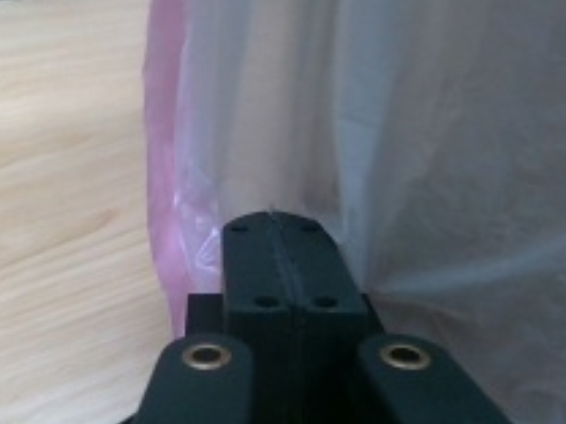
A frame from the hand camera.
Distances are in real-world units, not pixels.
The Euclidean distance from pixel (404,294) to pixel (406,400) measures 5.8 cm.
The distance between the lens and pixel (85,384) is 17.3 cm.
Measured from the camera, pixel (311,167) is 12.1 cm away.
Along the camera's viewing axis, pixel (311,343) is 8.3 cm out.
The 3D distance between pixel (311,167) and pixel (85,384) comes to 10.3 cm.
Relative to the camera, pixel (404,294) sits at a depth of 12.4 cm.
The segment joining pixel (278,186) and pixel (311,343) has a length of 5.2 cm.
